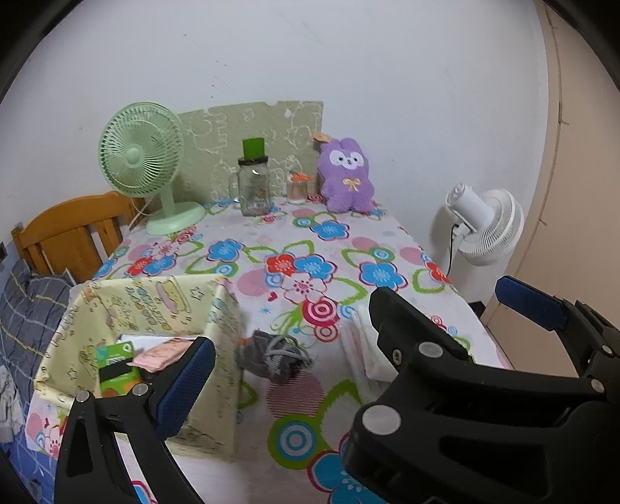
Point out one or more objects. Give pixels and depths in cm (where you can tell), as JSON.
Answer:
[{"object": "flowered tablecloth", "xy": [310, 248], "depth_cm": 44.3}, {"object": "green packet", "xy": [116, 368]}, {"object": "green lid", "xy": [254, 149], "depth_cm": 47.8}, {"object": "green desk fan", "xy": [142, 155], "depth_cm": 34.2}, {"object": "purple plush rabbit", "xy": [347, 176], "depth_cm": 55.3}, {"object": "wooden headboard", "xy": [74, 229]}]

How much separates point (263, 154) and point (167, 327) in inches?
16.79

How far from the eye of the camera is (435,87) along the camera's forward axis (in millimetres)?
510

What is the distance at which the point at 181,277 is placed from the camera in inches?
8.34

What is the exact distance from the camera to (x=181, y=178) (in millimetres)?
594

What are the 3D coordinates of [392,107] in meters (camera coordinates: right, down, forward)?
(0.237, -0.486, 0.556)

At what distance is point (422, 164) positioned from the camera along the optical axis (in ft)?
2.217

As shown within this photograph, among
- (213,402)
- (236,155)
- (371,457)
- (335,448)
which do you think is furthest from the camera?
(236,155)

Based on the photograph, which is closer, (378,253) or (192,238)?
(378,253)

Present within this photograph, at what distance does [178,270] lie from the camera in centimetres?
38.3

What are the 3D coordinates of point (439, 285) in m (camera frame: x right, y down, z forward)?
(0.214, 0.025, 0.361)

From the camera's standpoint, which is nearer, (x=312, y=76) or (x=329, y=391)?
(x=329, y=391)

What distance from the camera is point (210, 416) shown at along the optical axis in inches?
5.02

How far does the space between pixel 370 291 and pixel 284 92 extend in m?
0.556

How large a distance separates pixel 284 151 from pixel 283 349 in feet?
1.869

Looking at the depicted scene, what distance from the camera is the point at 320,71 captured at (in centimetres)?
47.7

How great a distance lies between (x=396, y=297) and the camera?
0.285ft

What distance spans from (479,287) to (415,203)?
2.518 feet
